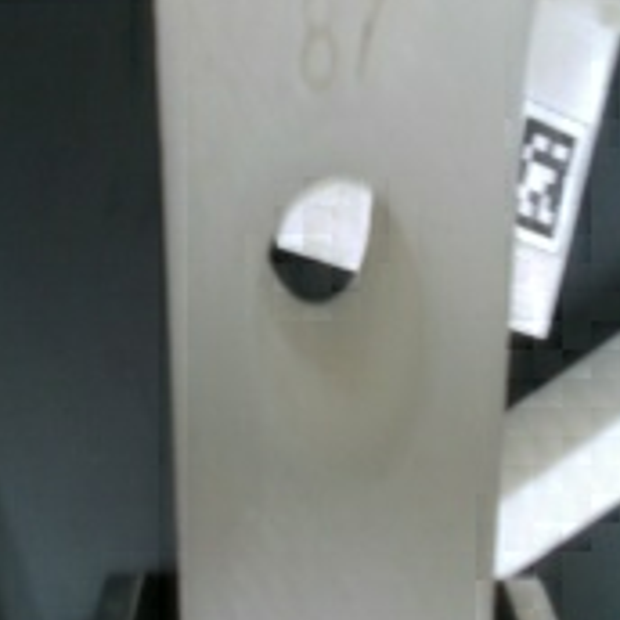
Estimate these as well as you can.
i need the depth for the surface at (x=167, y=492)
Answer in inches. No need to be exact. Number only.
9
Quick one: depth of the surface at (x=564, y=19)? Answer in inches. No need to be exact. Number only.
8
Judging from the image, how far is the surface at (x=1, y=412) from the surface at (x=81, y=124)? Answer in inches. No need to be exact. Number only.
3
camera to the surface at (x=1, y=412) distance pls
Answer in inches. No need to be exact. Number only.
8
